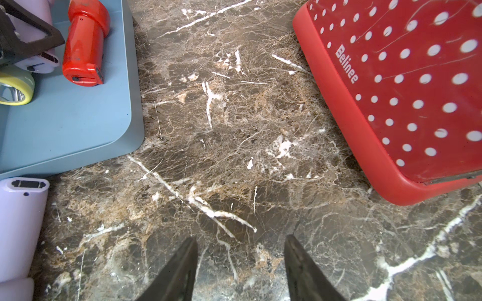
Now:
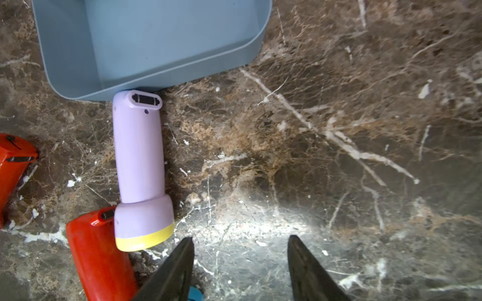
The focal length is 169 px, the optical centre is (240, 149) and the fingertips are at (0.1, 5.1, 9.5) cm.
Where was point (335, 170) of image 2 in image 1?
[196, 229]
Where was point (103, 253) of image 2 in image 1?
out of view
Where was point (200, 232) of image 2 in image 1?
out of view
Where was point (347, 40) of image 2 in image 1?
[201, 135]
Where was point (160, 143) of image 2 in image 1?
[38, 222]
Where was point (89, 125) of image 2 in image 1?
out of view
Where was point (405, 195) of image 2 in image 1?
[249, 243]
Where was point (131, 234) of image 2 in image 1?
out of view
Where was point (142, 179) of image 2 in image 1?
out of view
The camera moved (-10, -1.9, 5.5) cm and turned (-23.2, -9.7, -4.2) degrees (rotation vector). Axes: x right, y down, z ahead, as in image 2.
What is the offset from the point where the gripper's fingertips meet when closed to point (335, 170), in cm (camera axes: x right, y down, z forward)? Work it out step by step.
In image 1: (196, 229)
Lens distortion: small
Without the rotation = (196, 229) rotated by (23.2, 9.7, 4.2) degrees = (226, 152)
Parallax in x = 226 - 335 = -109 px
Pixels from centre = 226 - 240 = -14 px
Depth = (focal length * move right - pixels from centre * move ahead) / parallax = (169 * (-10) - (-14) * 5.5) / (-109) = (-1690 - (-77)) / (-109) = -1613 / (-109) = 14.8 cm
Right of the camera = (x - centre x) * depth / focal length = (335 - 240) * 14.8 / 169 = 8.3 cm
Down from the camera = (y - centre y) * depth / focal length = (170 - 149) * 14.8 / 169 = 1.8 cm
From the fingertips = (right, down, depth) - fingertips = (8.3, 1.8, 14.8) - (0.1, 5.1, 9.5) = (8.2, -3.3, 5.3) cm
Between the fingers? no
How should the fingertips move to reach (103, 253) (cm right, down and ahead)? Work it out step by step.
In image 1: out of view, so can't triangulate
Estimated depth ~ 15.7 cm
Right of the camera ~ -12.7 cm
Down from the camera ~ 9.0 cm
From the fingertips = (right, down, depth) - fingertips = (-12.7, 9.0, 15.7) - (0.1, 5.1, 9.5) = (-12.8, 3.9, 6.2) cm
Between the fingers? no
